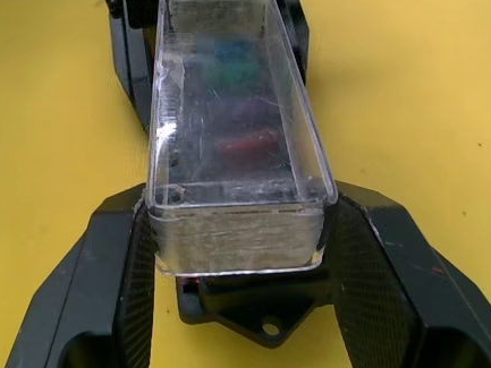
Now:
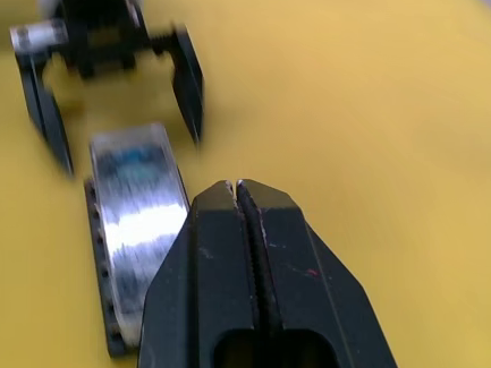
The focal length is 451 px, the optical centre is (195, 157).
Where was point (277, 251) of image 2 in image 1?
on the gripper
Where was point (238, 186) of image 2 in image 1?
on the gripper
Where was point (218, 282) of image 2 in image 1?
on the gripper
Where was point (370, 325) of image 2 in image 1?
on the gripper
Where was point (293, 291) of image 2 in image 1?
on the gripper
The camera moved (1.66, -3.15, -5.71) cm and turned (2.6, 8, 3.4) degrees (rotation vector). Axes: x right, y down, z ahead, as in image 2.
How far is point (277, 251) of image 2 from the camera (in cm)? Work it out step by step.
Same point in image 1: it moves with the camera, so can't triangulate
Depth ≈ 6.7 cm
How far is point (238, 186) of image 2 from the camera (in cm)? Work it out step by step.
Same point in image 1: it moves with the camera, so can't triangulate
Depth ≈ 8.8 cm
